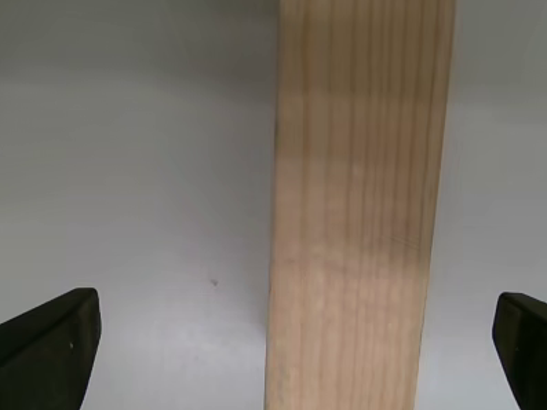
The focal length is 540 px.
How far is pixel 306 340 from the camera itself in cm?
12.7

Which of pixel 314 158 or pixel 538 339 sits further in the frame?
pixel 314 158

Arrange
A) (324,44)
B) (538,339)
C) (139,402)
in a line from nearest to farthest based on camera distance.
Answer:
(538,339) < (324,44) < (139,402)

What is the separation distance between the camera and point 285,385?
12.9cm

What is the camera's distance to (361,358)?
0.417 ft

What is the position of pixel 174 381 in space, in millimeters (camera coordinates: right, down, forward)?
(-38, 68, 203)

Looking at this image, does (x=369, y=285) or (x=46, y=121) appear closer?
(x=369, y=285)

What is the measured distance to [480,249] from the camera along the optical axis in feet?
0.616

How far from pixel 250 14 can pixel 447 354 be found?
0.452 ft

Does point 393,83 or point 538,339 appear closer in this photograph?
point 538,339

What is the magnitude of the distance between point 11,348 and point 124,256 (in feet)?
0.391

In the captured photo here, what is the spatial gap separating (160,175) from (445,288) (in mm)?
108

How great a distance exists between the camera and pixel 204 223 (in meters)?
0.189

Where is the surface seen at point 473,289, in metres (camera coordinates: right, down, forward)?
(0.070, 0.030, 0.191)

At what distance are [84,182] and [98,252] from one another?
26 mm

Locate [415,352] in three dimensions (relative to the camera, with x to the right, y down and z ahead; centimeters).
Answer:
(3.3, 3.5, 12.7)

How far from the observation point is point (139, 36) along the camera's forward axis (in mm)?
176

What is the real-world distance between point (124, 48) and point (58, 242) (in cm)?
7.3

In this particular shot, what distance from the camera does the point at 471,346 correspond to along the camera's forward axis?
0.196 metres

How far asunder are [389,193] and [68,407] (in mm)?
77

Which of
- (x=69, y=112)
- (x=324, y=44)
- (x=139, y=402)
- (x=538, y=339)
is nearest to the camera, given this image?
(x=538, y=339)

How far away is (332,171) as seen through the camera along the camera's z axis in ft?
0.391

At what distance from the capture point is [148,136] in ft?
0.600
